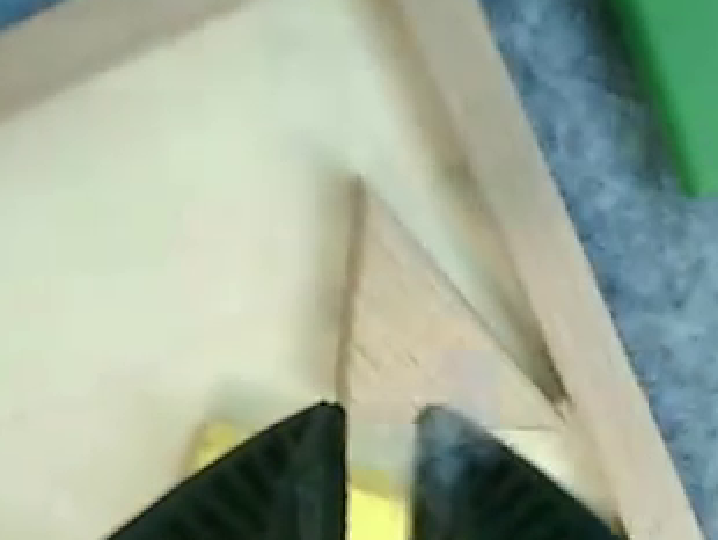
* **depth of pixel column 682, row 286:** 0.16m
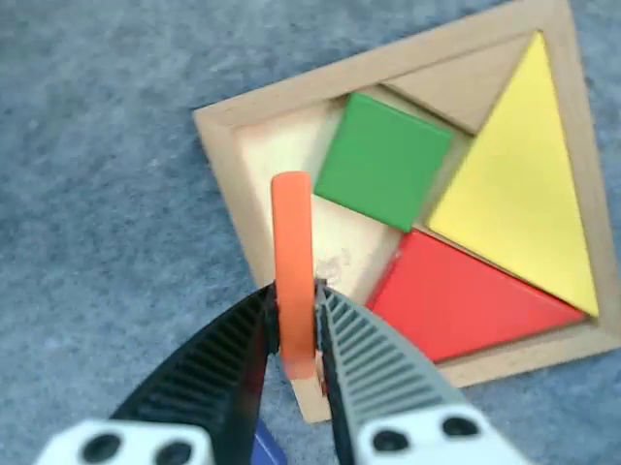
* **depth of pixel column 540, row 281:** 0.15m
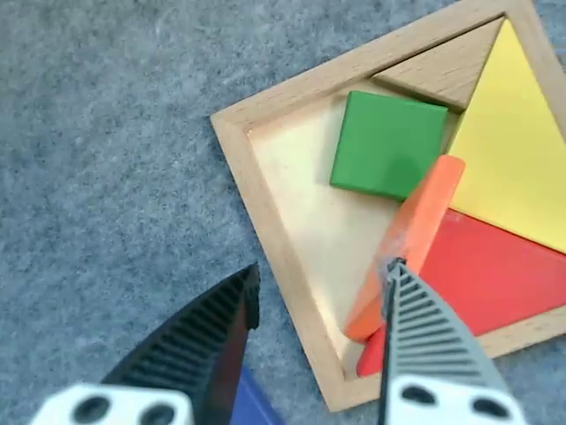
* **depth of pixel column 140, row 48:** 0.16m
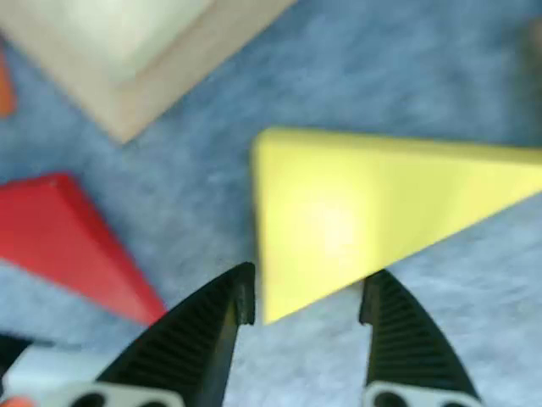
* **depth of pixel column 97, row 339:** 0.17m
